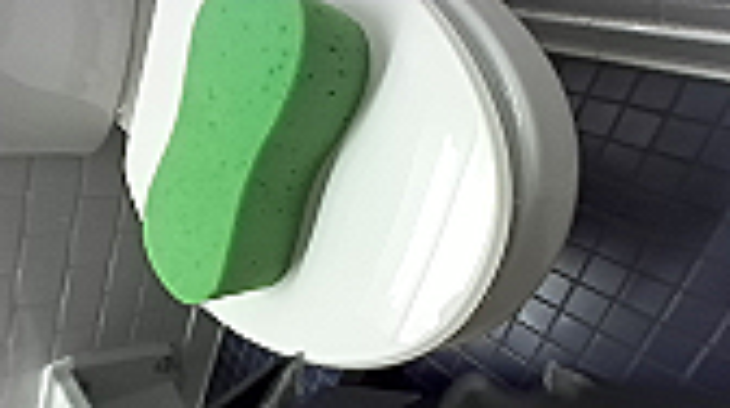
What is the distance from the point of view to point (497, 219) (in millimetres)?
206

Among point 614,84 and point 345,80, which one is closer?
point 345,80

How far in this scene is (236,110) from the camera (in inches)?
9.42

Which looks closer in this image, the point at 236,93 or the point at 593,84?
the point at 236,93

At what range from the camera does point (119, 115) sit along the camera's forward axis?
1.849 feet

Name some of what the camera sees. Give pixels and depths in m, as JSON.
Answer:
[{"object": "lid", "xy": [436, 219], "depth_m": 0.228}]

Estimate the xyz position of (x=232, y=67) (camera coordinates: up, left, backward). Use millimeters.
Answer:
(89, 78, -241)

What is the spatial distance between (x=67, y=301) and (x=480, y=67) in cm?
92.2

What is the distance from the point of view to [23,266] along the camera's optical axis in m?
0.704

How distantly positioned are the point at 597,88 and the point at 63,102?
29.37 inches

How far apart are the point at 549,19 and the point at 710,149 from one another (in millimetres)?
265

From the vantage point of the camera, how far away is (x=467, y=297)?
0.217 meters

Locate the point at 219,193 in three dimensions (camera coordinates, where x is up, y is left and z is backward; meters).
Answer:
(0.010, 0.090, -0.251)

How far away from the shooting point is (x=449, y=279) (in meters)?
0.224

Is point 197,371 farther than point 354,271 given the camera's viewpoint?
Yes

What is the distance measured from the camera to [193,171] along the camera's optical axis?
26.9 cm

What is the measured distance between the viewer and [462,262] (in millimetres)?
218

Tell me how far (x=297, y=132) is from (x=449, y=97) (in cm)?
9.4
